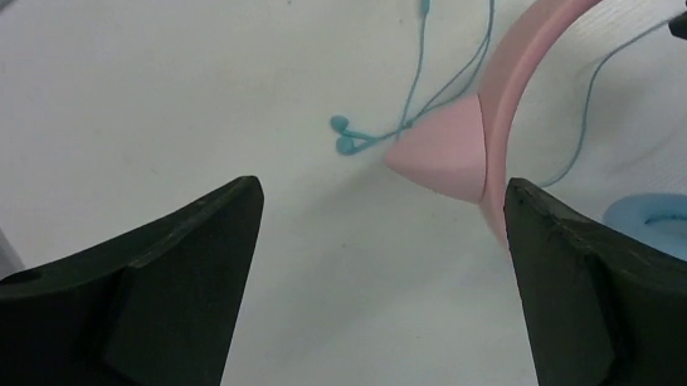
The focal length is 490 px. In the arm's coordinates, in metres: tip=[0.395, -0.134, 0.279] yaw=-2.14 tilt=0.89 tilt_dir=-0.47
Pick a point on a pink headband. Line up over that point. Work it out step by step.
Pink headband: pixel (453, 152)
Where the gripper would land: (405, 170)
Gap right in the picture ≈ 0.022 m
Gap up in the picture ≈ 0.008 m
Picture right, in the arm's axes = (cos(yaw), sin(yaw)) = (cos(-2.14), sin(-2.14)) = (-0.539, -0.842)
Picture up, in the arm's axes = (-sin(yaw), cos(yaw)) = (0.842, -0.539)
Move = gap right × picture right + gap up × picture up = 0.022 × (-0.539, -0.842) + 0.008 × (0.842, -0.539) = (-0.005, -0.023) m
Target = tip + move = (0.395, -0.134) + (-0.005, -0.023) = (0.390, -0.157) m
Distance to move = √((-0.005)² + (-0.023)²) = 0.024 m
Lined up before moving (within 0.02 m)? 0.024 ≥ 0.02, so no
